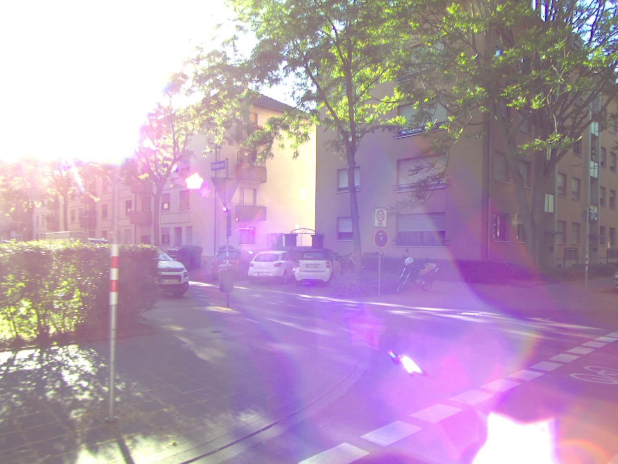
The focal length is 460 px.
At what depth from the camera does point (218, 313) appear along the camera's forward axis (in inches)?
381

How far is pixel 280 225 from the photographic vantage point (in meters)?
36.6

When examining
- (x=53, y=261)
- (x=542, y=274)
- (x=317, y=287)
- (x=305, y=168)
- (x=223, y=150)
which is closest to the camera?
(x=53, y=261)

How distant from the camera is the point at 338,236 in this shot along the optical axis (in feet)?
94.1

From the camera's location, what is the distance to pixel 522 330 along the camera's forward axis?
8581 mm

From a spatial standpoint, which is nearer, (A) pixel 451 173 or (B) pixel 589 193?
(A) pixel 451 173

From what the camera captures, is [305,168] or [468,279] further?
[305,168]

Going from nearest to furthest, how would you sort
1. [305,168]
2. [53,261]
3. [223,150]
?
1. [53,261]
2. [223,150]
3. [305,168]

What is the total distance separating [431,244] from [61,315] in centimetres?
1997

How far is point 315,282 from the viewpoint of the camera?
67.5ft

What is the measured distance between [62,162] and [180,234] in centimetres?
1775

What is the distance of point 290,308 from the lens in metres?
11.0

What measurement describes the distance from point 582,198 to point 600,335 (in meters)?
27.3

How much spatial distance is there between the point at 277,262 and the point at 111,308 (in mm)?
11884

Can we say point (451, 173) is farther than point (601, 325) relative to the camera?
Yes

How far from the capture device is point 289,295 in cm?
1492

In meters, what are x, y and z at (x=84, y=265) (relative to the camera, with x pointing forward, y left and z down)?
(6.78, 3.43, 0.49)

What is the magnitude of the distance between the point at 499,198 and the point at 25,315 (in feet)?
72.2

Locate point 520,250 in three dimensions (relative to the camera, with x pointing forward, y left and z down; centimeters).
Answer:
(2511, -1100, 96)

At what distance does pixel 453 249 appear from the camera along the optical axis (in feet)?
76.4

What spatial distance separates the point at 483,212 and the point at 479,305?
10.4 metres

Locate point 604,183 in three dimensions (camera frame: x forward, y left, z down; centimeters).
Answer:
(3482, -2095, -329)

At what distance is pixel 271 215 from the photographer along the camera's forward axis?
3601 centimetres
